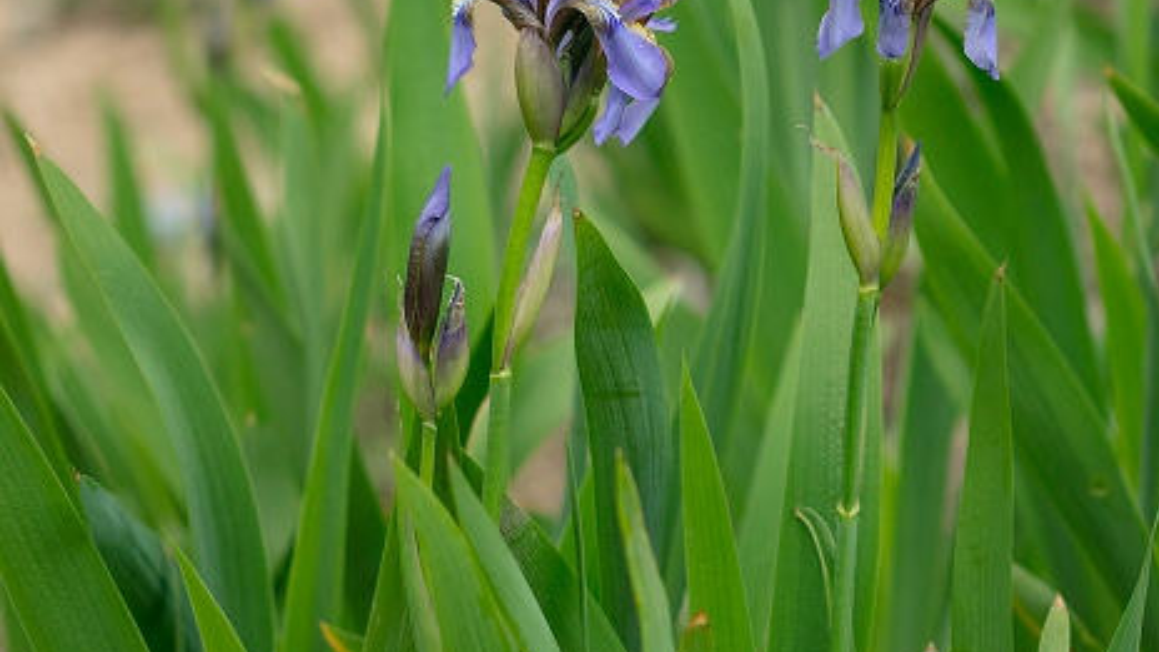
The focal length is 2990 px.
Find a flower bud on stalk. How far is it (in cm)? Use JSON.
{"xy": [433, 311], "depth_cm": 77.1}
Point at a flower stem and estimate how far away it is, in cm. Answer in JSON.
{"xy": [845, 643], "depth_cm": 76.1}
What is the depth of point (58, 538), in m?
0.830
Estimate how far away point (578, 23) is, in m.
0.750
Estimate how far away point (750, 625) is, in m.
0.821
